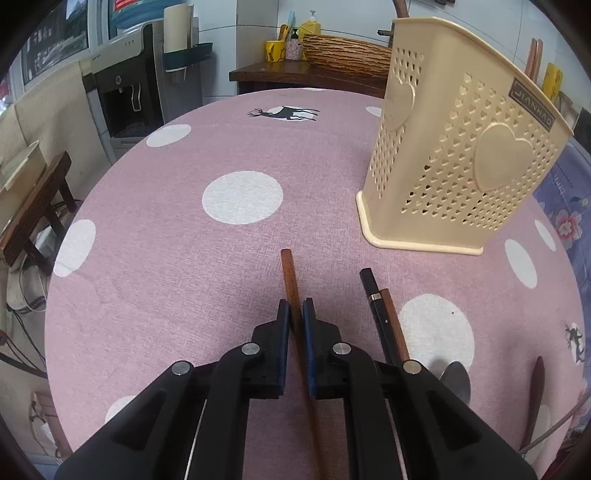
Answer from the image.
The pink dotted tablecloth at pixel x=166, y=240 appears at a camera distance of 15.3 centimetres.
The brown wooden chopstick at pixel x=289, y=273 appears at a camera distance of 14.1 centimetres.
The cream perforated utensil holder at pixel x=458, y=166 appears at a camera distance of 9.8 centimetres.
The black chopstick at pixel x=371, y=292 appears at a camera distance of 13.5 centimetres.
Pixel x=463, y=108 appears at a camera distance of 6.9 centimetres.
